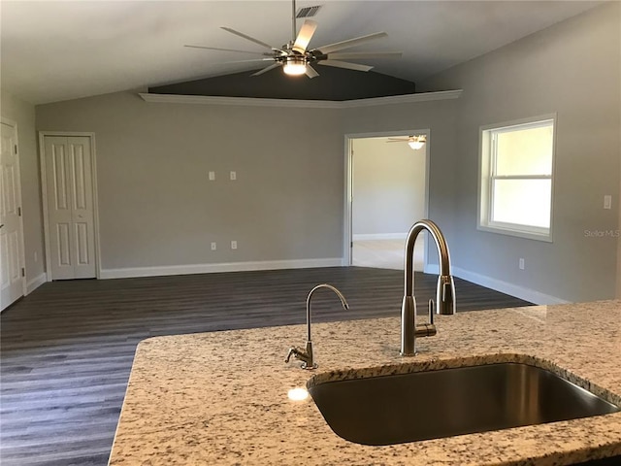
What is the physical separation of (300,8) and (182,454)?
441 centimetres

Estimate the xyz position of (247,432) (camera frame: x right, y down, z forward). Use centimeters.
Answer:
(-12, 38, 95)

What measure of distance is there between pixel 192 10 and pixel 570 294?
4.31m

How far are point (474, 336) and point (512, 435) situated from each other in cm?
60

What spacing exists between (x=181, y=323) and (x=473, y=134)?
419cm

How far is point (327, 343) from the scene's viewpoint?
1467mm

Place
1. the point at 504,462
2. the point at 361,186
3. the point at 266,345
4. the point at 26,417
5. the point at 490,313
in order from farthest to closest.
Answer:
the point at 361,186
the point at 26,417
the point at 490,313
the point at 266,345
the point at 504,462

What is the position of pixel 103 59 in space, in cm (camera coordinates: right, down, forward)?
(-202, -169, 488)

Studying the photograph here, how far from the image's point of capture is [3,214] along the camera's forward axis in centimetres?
521

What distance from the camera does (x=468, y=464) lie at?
0.84 m

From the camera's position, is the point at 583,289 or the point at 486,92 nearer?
the point at 583,289

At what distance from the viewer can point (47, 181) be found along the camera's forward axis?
6.53m

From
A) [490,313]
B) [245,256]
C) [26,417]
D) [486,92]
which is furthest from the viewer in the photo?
[245,256]

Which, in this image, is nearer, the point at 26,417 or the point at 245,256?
the point at 26,417

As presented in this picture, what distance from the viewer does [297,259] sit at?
7.53m

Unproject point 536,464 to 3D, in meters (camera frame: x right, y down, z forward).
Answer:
(0.39, 0.40, 0.87)

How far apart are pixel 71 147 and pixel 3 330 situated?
9.62 feet

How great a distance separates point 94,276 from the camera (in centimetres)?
681

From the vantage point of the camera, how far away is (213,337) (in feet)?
5.08

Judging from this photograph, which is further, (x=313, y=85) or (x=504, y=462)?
(x=313, y=85)

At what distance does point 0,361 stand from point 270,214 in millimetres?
4212

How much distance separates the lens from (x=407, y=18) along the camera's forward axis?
5301 millimetres

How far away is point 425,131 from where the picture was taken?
6.83 metres
